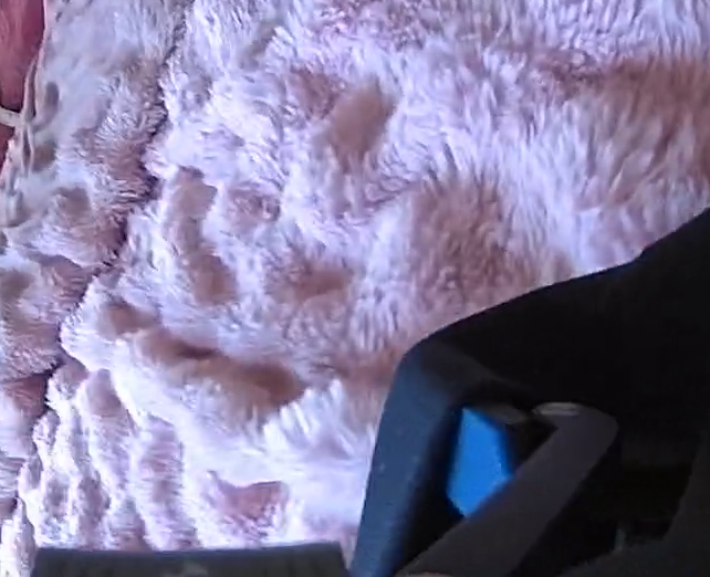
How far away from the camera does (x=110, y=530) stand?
0.529 m

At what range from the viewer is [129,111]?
60.6 cm

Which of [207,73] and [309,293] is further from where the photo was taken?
[207,73]

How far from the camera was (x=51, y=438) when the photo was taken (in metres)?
0.726

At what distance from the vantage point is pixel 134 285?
1.810 feet

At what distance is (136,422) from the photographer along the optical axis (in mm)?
523

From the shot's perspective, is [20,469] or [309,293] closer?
[309,293]

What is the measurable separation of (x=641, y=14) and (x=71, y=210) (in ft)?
1.828

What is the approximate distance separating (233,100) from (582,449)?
373mm

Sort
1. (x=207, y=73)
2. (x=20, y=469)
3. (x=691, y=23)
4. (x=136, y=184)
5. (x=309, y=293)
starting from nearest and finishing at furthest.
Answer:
(x=691, y=23) → (x=309, y=293) → (x=207, y=73) → (x=136, y=184) → (x=20, y=469)

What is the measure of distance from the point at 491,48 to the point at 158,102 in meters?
0.404

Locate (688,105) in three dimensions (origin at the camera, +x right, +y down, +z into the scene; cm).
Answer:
(8.6, -4.2, 19.4)

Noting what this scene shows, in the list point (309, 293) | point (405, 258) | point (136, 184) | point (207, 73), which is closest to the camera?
point (405, 258)

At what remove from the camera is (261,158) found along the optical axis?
1.356 feet

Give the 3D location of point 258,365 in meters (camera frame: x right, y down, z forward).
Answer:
(-0.042, 0.034, 0.363)

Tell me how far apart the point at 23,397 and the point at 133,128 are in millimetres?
306

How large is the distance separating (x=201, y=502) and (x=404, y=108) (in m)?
0.230

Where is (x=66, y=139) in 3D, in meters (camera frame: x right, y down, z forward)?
(-0.252, -0.129, 0.689)

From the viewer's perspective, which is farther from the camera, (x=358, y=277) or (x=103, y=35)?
(x=103, y=35)

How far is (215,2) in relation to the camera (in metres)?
0.518

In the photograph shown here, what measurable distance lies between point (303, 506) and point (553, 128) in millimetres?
172

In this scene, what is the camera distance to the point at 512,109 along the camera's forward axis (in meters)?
0.245

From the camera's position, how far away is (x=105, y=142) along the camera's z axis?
0.626 meters
